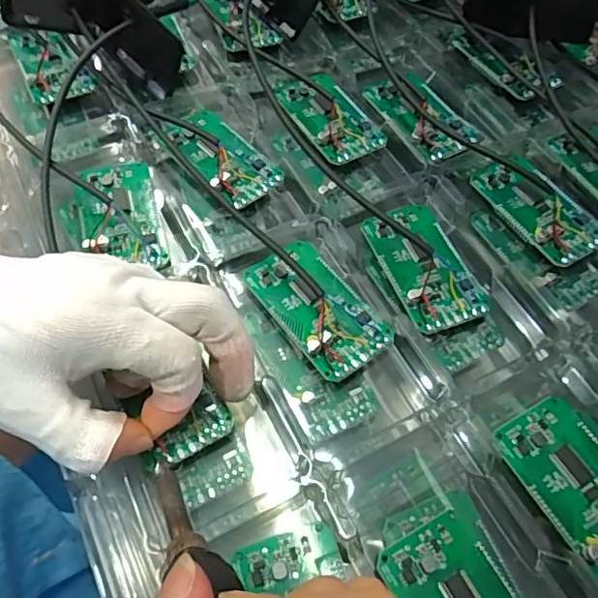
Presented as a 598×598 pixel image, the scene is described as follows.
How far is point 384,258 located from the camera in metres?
0.28

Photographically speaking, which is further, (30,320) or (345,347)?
(345,347)

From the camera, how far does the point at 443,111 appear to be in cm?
34.5

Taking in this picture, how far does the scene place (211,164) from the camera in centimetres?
31.0

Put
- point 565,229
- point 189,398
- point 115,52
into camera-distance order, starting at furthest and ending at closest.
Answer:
point 115,52 → point 565,229 → point 189,398

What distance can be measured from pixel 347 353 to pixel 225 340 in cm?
6.3

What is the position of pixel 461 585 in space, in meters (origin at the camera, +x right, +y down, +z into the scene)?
(0.060, 0.107, 0.203)

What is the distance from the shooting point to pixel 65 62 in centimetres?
35.4

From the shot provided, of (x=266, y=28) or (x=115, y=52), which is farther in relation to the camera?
(x=266, y=28)

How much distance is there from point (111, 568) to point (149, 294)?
107mm

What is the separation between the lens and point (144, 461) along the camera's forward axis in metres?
0.22

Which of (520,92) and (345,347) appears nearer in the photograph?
(345,347)

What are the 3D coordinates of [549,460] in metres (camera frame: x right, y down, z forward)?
(0.105, 0.067, 0.229)

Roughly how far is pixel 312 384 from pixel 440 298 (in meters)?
0.08

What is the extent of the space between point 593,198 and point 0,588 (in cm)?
36.5

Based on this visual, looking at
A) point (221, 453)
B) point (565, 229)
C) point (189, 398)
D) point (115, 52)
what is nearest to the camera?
point (189, 398)

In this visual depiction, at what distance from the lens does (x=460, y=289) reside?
0.27 meters

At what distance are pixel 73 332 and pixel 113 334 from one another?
0.044 ft

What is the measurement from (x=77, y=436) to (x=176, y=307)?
0.06 m

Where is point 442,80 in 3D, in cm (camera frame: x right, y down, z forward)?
(9.8, -14.9, 37.4)

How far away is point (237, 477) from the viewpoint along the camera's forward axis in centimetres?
23.6

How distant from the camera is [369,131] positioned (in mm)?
330

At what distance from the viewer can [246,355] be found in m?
0.22
